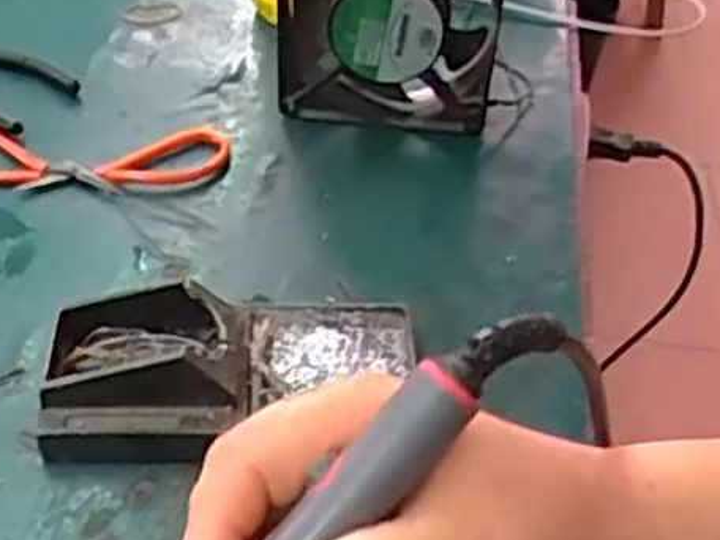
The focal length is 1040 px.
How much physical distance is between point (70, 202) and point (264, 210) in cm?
10.5

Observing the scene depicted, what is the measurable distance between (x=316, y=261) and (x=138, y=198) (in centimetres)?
11.2

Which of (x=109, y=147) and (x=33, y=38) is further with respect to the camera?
(x=33, y=38)

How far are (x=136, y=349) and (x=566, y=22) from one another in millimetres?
393

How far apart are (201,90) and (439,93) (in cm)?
15.4

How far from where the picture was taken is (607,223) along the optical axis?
30.44 inches

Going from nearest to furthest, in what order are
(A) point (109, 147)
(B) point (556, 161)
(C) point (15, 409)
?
(C) point (15, 409) < (B) point (556, 161) < (A) point (109, 147)

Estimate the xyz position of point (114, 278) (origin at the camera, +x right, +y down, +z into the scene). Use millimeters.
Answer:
(-123, 4, 518)

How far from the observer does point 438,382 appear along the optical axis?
0.251m

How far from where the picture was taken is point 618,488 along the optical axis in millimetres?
289

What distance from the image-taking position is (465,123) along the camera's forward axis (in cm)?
60.6

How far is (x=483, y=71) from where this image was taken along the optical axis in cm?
58.3

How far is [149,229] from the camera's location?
54.1 cm

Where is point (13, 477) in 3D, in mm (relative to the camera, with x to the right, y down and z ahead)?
(-143, 86, 419)

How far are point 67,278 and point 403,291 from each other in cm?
16.6

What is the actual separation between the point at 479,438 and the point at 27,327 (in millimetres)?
289

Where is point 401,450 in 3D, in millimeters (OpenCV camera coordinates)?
(10, 43, 248)

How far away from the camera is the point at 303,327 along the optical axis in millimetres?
477

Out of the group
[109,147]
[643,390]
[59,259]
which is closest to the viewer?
[59,259]

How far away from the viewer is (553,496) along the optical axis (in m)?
0.270

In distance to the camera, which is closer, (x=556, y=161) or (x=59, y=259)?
(x=59, y=259)

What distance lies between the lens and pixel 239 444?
0.260 metres

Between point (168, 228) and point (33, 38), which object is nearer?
point (168, 228)
